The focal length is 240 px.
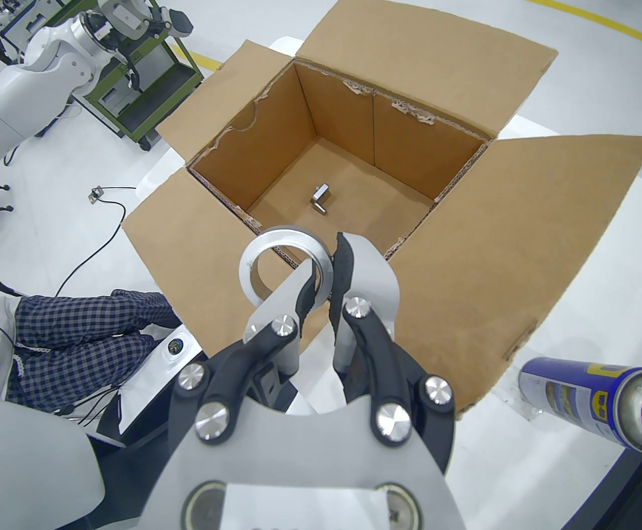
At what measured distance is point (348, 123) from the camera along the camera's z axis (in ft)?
1.262

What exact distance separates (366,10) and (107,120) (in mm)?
1935

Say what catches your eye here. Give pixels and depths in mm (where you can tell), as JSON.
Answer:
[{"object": "silver metal ring", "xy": [280, 268]}, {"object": "blue spray can", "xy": [582, 396]}, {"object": "open cardboard box", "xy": [476, 282], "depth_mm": 165}]

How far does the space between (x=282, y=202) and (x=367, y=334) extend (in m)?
0.413

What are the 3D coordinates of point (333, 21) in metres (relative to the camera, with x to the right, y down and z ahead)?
(0.031, -0.341, 0.329)

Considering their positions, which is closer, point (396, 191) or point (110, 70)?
point (396, 191)

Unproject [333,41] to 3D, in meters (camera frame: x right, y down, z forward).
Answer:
(0.029, -0.301, 0.322)

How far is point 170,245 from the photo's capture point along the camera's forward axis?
0.946 feet

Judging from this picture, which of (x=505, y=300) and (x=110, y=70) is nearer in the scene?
(x=505, y=300)

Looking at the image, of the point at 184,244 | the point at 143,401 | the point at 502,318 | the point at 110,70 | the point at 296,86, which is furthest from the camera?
the point at 110,70

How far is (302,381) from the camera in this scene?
37.1 centimetres

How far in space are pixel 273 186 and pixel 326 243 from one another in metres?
0.169

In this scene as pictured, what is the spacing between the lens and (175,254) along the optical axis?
281mm

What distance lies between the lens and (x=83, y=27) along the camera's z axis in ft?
1.044

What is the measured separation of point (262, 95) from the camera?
352 millimetres

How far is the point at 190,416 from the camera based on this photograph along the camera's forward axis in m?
0.063

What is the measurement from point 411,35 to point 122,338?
1033mm

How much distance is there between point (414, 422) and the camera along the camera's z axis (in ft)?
0.219
